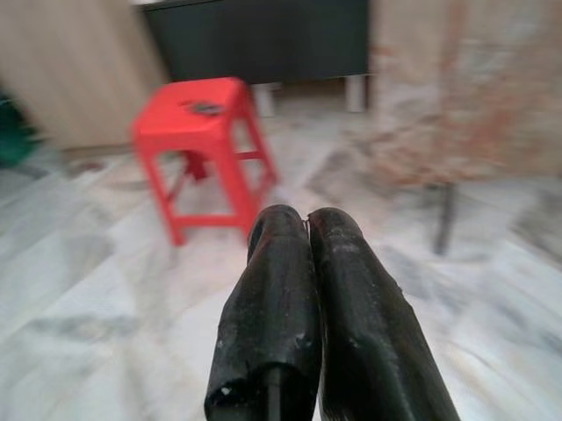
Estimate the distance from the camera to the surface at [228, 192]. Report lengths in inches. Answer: I'd say 37.6 in.
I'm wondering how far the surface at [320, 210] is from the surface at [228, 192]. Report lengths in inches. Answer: About 34.4 in.
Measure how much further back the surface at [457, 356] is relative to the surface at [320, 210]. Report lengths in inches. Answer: 28.4 in more distance.
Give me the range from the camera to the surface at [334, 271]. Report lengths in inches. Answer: 2.6 in or so.
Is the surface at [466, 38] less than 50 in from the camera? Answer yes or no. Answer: yes
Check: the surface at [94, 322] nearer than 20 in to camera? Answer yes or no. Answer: no
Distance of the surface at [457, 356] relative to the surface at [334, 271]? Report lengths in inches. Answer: Around 36.0 in.
